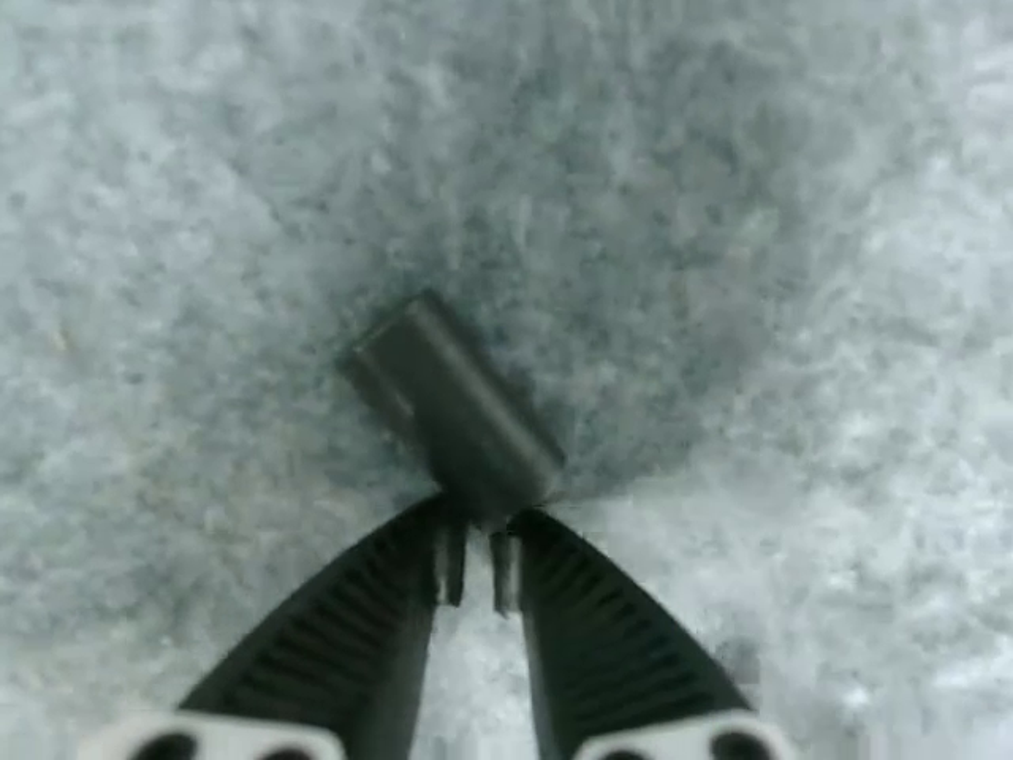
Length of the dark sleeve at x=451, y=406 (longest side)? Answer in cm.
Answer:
around 3.5 centimetres
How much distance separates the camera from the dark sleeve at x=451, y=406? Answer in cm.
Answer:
around 10.6 centimetres
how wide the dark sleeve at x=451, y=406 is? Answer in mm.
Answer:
around 17 millimetres
